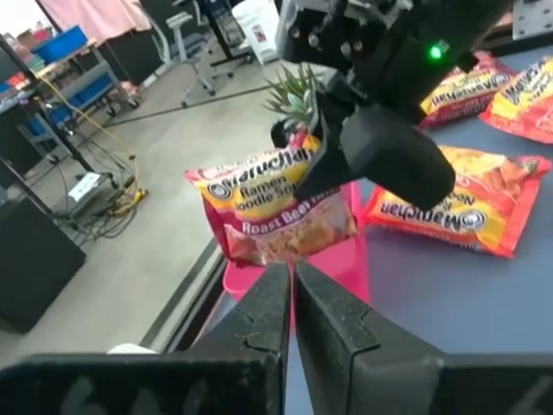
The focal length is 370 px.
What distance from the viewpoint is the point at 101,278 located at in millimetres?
2263

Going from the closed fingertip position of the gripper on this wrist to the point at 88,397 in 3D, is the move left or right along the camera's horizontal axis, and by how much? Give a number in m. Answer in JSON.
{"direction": "left", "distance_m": 0.022}

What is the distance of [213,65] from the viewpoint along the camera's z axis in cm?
473.3

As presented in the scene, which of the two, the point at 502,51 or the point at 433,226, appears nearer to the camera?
the point at 433,226

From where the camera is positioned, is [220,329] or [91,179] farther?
[91,179]

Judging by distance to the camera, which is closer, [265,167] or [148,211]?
[265,167]

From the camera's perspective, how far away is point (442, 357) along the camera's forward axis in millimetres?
36

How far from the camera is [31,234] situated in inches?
85.41

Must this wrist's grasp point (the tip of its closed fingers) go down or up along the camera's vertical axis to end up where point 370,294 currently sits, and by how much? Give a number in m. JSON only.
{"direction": "down", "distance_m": 0.061}

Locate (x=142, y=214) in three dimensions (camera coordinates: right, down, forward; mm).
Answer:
(-989, 55, 2690)

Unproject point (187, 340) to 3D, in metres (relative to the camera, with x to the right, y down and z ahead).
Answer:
(-0.095, 0.141, 0.388)

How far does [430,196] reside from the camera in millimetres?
200

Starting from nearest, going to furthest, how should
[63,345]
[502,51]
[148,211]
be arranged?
[502,51], [63,345], [148,211]

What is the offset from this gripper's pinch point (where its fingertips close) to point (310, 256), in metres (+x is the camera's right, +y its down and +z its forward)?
(0.025, 0.022, 0.214)

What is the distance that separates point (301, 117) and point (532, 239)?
0.302m

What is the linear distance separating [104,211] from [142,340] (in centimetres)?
157.7

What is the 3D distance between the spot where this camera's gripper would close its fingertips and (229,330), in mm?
46

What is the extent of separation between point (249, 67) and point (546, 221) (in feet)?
14.259

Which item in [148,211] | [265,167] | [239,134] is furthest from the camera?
[239,134]

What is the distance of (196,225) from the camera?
2283 millimetres

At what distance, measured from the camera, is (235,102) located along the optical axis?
364.2 centimetres

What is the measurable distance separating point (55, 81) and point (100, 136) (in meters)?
0.867

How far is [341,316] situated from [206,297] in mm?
366

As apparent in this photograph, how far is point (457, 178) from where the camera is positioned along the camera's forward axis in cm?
35.7

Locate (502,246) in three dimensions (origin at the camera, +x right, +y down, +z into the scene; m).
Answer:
(0.184, 0.032, 0.313)

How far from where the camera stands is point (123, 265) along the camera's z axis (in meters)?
2.279
